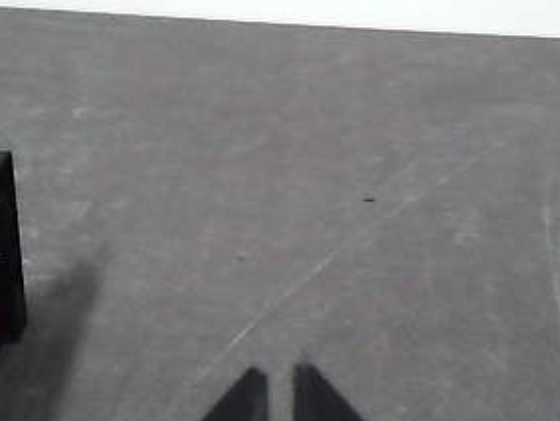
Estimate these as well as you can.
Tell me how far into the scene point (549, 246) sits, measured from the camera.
about 0.440 m
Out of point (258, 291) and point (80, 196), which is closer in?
point (258, 291)
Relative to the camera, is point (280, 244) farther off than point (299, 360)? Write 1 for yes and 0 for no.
1
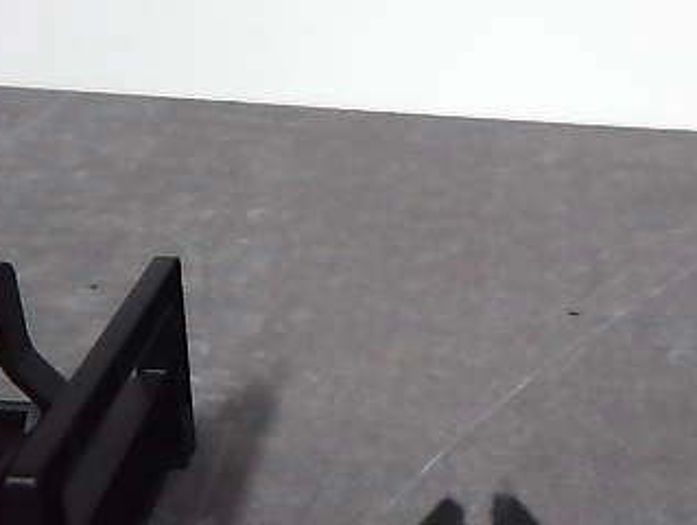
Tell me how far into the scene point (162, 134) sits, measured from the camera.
about 0.668 m
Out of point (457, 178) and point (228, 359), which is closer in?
point (228, 359)
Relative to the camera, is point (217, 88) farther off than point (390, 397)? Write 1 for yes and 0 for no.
1
